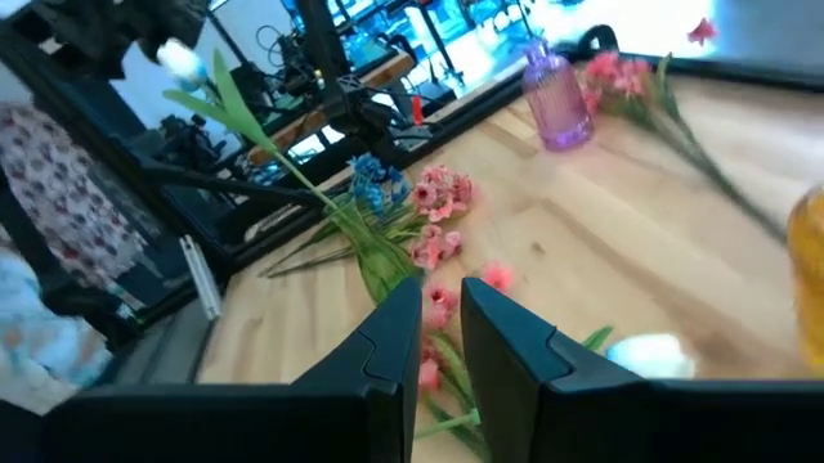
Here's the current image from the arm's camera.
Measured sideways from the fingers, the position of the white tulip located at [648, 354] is 12.5 cm right.
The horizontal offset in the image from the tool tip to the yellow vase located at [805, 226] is 17.0 cm right.
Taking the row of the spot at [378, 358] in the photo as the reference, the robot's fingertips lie above it.
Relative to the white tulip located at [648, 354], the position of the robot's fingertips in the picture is higher.
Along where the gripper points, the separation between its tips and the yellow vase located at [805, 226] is 8.8 cm.
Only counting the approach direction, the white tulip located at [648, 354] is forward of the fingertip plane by 11.1 cm.
